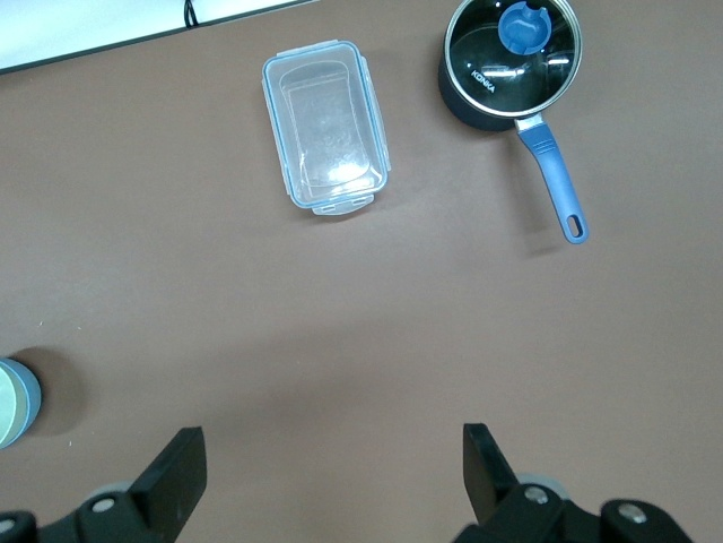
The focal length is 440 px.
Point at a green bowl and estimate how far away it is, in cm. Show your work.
Pixel: (8, 405)
Edges: (20, 363), (20, 436)
Span in pixels = 436 − 363 = 73 px
Real span ≈ 10.0 cm
Distance = focal length × real span / span in pixels = 440 × 10.0 / 73 = 60.3 cm
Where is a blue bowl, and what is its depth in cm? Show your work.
Pixel: (35, 401)
Edges: (20, 363), (20, 436)
Span in pixels = 436 − 363 = 73 px
Real span ≈ 10.0 cm
Distance = focal length × real span / span in pixels = 440 × 10.0 / 73 = 60.3 cm
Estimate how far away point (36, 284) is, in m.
0.655
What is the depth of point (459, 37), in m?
0.553
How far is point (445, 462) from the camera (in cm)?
64.3
